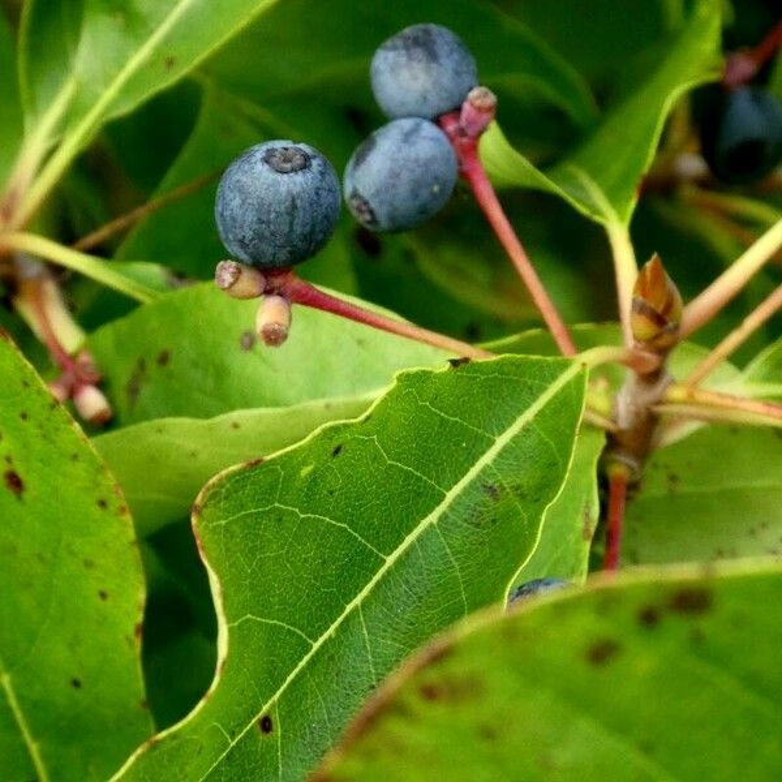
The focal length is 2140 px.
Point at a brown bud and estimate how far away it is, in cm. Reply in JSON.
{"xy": [656, 308], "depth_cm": 18.0}
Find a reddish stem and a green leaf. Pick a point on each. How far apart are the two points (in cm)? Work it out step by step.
Reddish stem: pixel (505, 227), depth ~ 18.9 cm
Green leaf: pixel (364, 557), depth ~ 17.4 cm
Offset across the image ~ 3.1 cm
Depth offset = 18.9 - 17.4 = 1.5 cm
Total distance = sqrt(offset across the image**2 + depth offset**2) = sqrt(3.1**2 + 1.5**2) = 3.4 cm
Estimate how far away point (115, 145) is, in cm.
24.5
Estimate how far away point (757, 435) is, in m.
0.203
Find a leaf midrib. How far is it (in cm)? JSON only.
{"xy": [405, 546], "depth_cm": 17.5}
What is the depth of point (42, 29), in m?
0.222
